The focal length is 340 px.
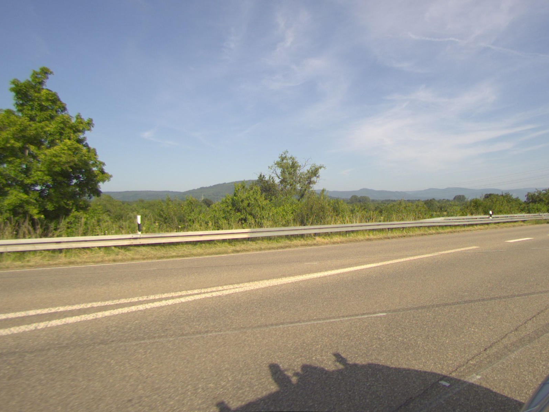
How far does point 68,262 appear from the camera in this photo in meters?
9.52

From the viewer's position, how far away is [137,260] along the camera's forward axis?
10.1 m

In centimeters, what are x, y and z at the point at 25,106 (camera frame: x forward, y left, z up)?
(1445, 1020, 392)

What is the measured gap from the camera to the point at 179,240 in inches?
443

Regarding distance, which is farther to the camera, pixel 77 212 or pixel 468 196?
pixel 468 196

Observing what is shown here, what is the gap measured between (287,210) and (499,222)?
16.9 meters

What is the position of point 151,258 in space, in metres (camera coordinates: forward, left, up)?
(10.34, 3.65, -1.48)

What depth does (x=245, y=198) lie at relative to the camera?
2132 cm

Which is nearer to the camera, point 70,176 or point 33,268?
point 33,268

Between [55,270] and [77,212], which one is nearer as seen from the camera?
[55,270]

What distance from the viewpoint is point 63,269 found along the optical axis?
8.66 metres

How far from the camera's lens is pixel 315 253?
34.7 feet

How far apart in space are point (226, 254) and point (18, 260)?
555 cm

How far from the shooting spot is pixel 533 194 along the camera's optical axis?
244ft

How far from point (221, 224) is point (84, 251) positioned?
8875 mm

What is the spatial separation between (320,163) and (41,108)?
39.9 metres

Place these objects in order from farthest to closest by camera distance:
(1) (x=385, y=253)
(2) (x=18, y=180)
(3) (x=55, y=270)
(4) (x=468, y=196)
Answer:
(4) (x=468, y=196) → (2) (x=18, y=180) → (1) (x=385, y=253) → (3) (x=55, y=270)

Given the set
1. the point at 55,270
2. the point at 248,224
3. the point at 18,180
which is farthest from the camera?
the point at 248,224

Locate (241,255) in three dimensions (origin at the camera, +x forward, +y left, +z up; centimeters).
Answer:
(1046, 100, -147)

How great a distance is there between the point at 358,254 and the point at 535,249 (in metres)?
6.35

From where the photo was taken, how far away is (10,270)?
8.62 m

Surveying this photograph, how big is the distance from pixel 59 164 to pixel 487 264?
14064 millimetres

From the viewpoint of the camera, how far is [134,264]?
9151 millimetres
